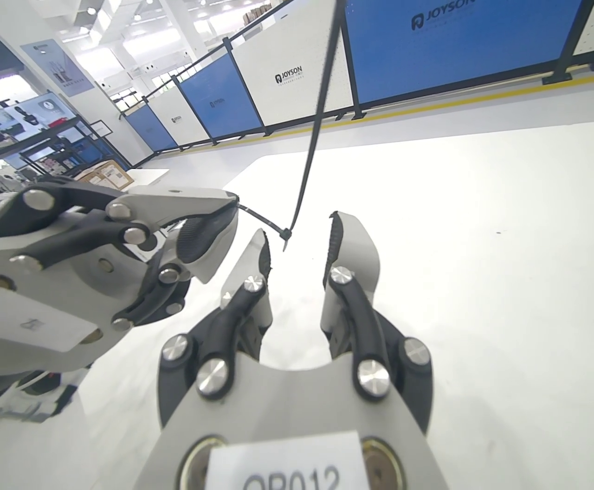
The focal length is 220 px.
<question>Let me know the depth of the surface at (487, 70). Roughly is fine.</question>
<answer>Approximately 5 ft</answer>
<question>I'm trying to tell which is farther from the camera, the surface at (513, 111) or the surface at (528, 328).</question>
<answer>The surface at (513, 111)</answer>
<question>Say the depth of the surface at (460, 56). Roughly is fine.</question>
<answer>Approximately 5 ft</answer>
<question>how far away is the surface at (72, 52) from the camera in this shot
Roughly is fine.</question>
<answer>Approximately 12 ft</answer>
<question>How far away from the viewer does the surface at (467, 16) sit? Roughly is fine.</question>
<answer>Approximately 5 ft</answer>
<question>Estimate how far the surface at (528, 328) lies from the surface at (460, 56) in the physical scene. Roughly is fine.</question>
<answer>Approximately 7 ft</answer>
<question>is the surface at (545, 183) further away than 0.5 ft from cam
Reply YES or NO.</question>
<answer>YES</answer>
